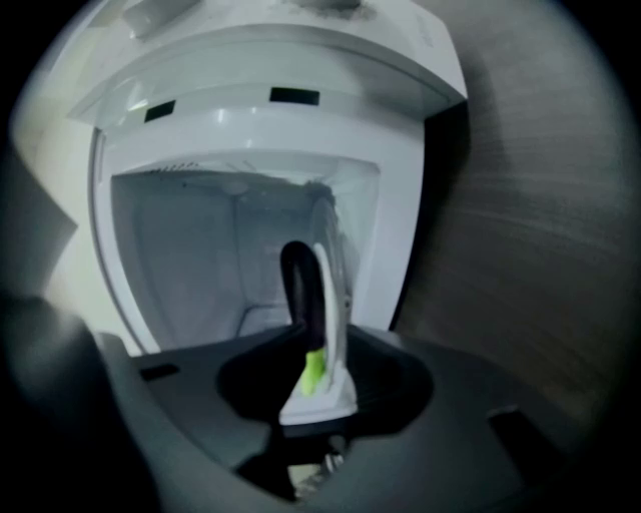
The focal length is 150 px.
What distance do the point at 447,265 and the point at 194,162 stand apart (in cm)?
16.5

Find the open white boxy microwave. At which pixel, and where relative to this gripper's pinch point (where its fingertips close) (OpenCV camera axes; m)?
(406, 240), offset (0.062, -0.061, -0.014)

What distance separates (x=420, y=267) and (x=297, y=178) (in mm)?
129

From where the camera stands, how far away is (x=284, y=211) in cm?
30.3

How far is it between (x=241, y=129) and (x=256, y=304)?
14.88 inches

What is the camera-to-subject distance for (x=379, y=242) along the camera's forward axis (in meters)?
0.089

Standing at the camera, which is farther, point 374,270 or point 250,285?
point 250,285

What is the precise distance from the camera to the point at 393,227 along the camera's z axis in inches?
3.44

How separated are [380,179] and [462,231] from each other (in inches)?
2.26

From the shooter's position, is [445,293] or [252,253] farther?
[252,253]

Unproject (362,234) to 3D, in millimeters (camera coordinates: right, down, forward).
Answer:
(27, -13, 102)

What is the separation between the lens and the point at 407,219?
0.087 meters

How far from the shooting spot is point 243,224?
0.293 m

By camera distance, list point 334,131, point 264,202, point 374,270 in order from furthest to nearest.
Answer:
point 264,202, point 374,270, point 334,131

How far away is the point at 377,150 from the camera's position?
7.0 cm

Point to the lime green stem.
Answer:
[313, 372]

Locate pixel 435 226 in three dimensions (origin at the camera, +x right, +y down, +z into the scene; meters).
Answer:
(0.077, -0.018, 0.089)

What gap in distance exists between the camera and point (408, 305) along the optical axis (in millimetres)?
113

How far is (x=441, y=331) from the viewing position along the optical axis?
7.9 cm
